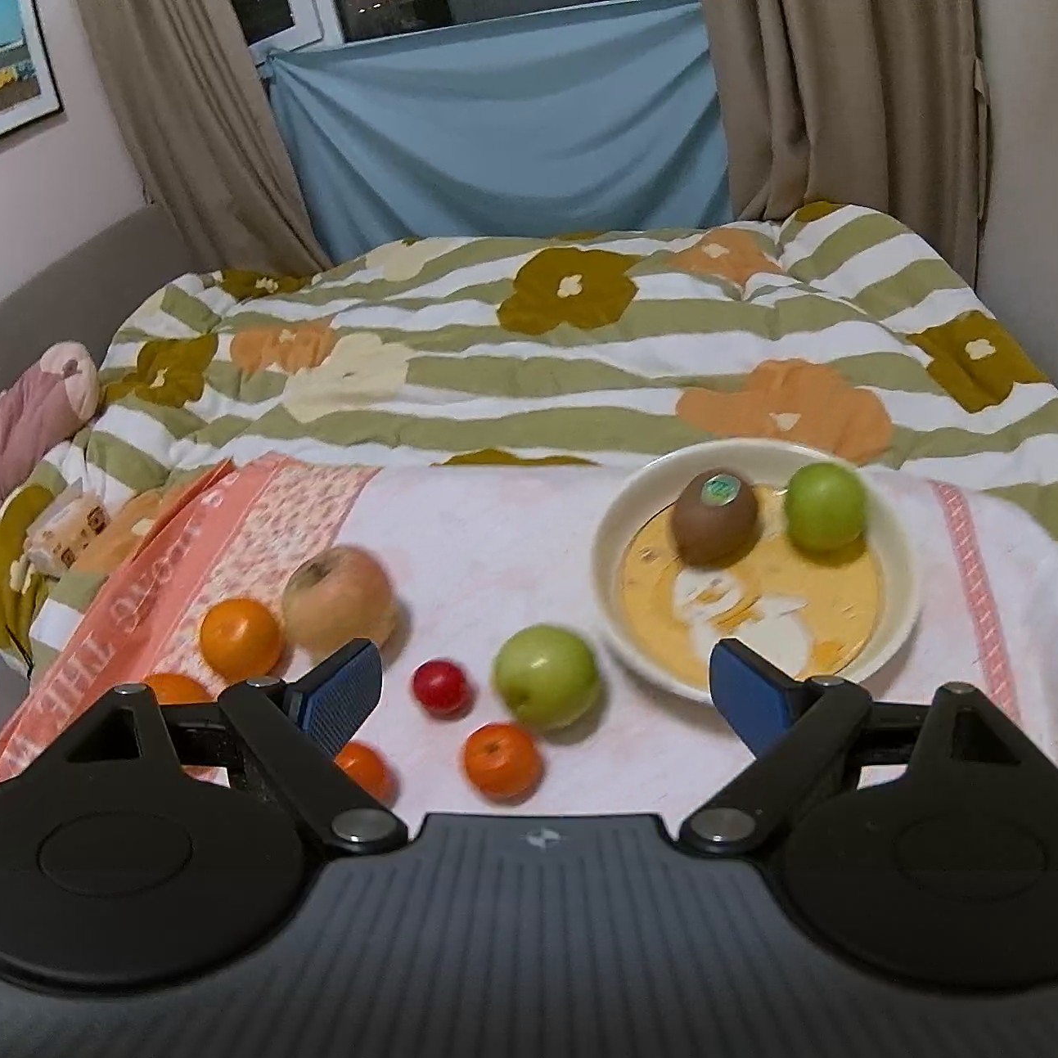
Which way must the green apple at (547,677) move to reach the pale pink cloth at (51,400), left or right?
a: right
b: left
b
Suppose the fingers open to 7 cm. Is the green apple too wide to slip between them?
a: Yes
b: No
b
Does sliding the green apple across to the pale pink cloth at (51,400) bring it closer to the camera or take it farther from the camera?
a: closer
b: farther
b
